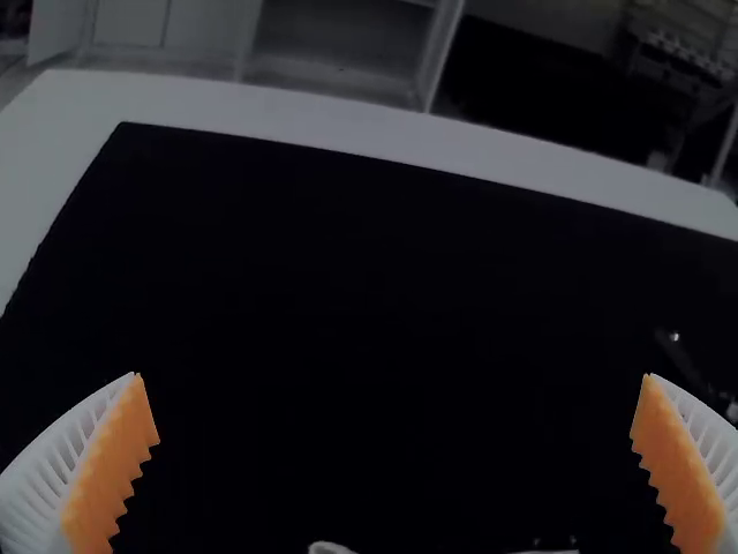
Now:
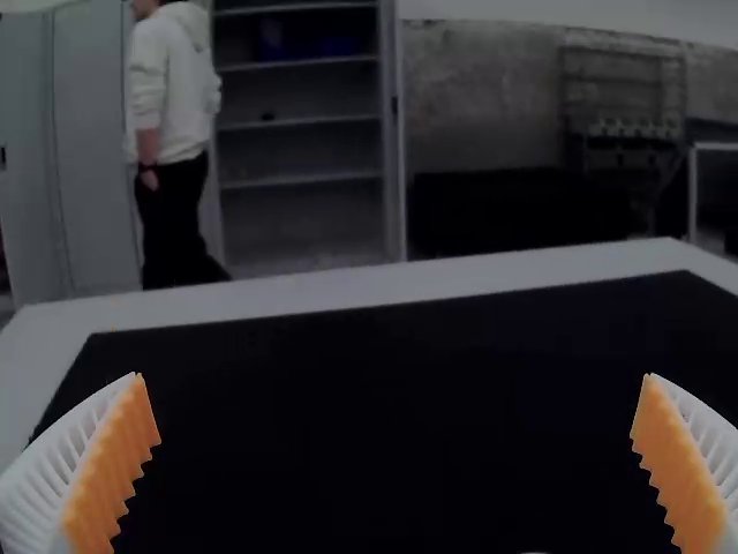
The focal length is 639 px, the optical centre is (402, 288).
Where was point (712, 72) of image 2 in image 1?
out of view
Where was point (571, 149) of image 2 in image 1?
[622, 47]
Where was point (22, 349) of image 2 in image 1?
[35, 124]
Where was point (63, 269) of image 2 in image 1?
[87, 21]
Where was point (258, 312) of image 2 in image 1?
[316, 137]
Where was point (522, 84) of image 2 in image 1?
out of view
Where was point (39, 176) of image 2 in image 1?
out of view
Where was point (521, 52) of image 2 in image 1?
out of view
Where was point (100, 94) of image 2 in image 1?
out of view
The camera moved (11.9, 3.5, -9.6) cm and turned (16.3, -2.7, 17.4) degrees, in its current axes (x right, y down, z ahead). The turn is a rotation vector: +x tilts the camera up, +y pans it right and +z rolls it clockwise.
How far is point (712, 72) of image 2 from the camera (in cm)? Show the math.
Match in image 1: out of view, so can't triangulate
Depth by eye ≈ 437.0 cm
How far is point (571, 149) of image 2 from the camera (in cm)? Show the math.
Match in image 1: (622, 47)
Lens distortion: too large to triangulate
Depth by eye ≈ 422.5 cm
